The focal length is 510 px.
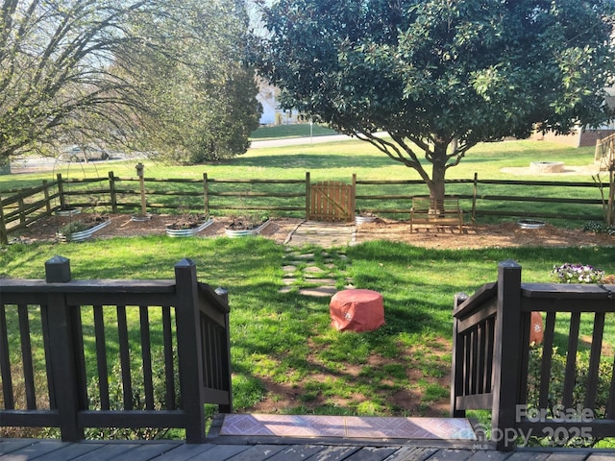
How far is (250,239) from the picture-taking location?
10977 millimetres

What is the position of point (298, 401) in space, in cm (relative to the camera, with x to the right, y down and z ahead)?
(-8, 153, 453)

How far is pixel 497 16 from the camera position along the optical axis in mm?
9141

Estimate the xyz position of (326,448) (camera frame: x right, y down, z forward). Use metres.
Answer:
(0.10, 1.14, 2.63)

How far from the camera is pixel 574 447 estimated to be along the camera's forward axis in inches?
114

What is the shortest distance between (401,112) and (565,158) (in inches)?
740

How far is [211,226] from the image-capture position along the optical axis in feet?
42.0

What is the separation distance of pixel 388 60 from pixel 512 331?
8022mm

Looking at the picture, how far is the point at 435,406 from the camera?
174 inches

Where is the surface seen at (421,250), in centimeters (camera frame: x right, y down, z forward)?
(222, 38, 987)

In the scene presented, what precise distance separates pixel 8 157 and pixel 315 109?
20.8 feet

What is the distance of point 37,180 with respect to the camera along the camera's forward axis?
2309cm

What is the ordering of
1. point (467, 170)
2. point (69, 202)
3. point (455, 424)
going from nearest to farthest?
point (455, 424)
point (69, 202)
point (467, 170)

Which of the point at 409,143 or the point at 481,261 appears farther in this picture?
the point at 409,143

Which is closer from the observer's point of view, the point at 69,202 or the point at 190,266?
the point at 190,266

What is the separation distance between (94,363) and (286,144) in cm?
3997

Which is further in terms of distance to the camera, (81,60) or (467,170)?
(467,170)

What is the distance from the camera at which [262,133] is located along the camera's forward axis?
59156 millimetres

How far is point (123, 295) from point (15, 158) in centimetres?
1028

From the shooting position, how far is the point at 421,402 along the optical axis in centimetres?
447

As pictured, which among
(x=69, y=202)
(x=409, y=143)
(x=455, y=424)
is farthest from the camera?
(x=409, y=143)

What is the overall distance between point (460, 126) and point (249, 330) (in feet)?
21.1

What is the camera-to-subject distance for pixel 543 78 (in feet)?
30.4
